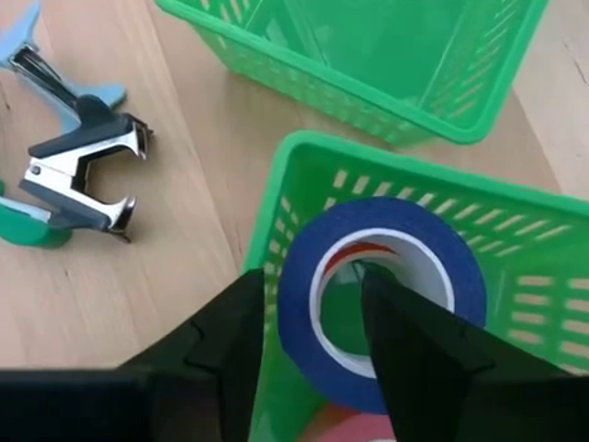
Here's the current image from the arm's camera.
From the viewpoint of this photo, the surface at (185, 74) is 18.0 cm away.
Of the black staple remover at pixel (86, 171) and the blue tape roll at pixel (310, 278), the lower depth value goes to the blue tape roll.
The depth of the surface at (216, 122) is 17.8 cm.
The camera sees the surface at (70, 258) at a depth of 16.8 cm.
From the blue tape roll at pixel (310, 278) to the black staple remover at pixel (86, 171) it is 10.9 cm.
